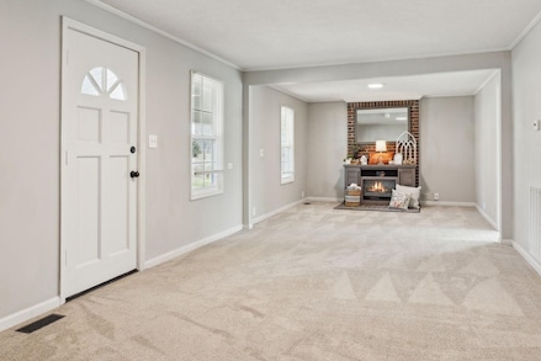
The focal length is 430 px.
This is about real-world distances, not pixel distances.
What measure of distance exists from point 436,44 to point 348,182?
188 inches

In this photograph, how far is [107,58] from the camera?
3646mm

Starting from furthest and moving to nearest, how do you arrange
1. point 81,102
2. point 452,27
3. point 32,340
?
point 452,27, point 81,102, point 32,340

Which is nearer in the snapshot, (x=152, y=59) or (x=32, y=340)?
(x=32, y=340)

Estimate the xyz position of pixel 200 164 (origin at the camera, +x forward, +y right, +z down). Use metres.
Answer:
(5.23, -0.85, -0.20)

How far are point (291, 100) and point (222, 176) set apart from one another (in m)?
3.52

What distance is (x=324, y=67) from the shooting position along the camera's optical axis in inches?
227

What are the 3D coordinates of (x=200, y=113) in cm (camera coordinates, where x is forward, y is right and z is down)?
(520, -85, -82)

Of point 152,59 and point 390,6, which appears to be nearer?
point 390,6

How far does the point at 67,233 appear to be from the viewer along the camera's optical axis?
3336 millimetres

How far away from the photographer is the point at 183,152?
4.78 meters

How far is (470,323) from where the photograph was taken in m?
2.91

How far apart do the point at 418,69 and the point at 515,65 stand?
1082 millimetres

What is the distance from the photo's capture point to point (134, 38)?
3.96 meters

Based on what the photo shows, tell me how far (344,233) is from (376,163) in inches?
147

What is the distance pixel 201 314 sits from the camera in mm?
3095

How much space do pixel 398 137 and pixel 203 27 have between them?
610 cm

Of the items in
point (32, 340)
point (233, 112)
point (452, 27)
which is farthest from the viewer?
point (233, 112)

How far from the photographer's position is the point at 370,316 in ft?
10.0

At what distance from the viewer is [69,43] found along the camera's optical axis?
3.26 metres

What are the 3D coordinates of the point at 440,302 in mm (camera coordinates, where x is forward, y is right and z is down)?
(3302, 1290, 916)

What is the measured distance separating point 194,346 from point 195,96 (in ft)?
10.4
